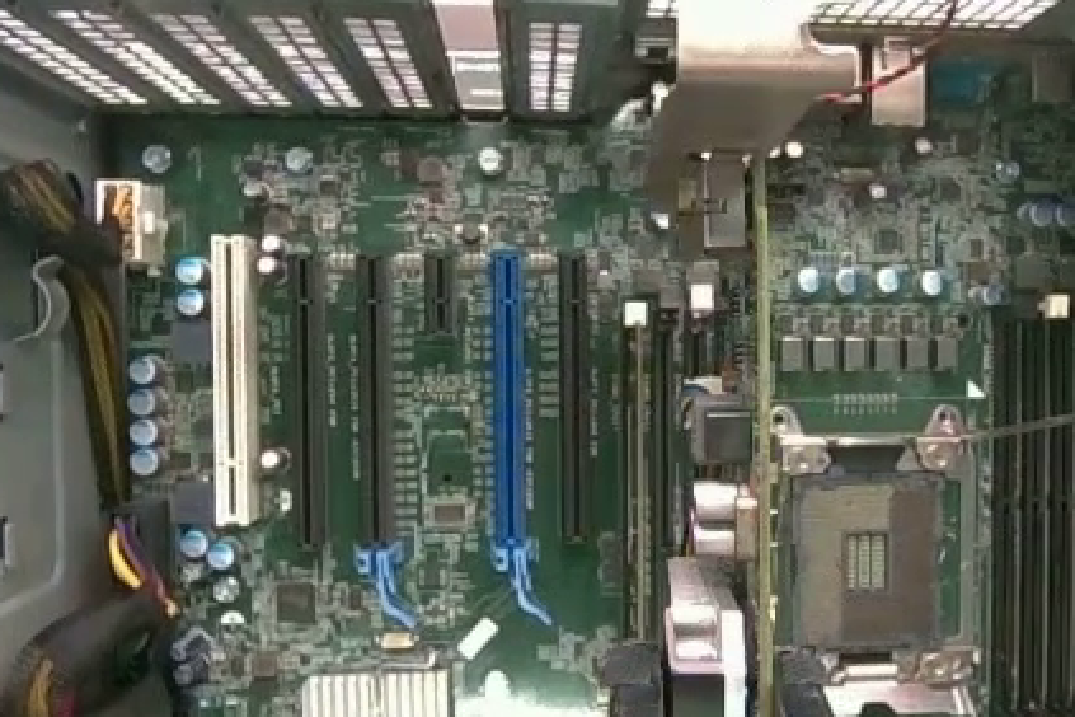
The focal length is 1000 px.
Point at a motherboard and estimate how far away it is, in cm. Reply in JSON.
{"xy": [440, 380], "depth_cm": 31.2}
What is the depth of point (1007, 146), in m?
0.334
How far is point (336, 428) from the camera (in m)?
0.309
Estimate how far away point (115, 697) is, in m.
0.256
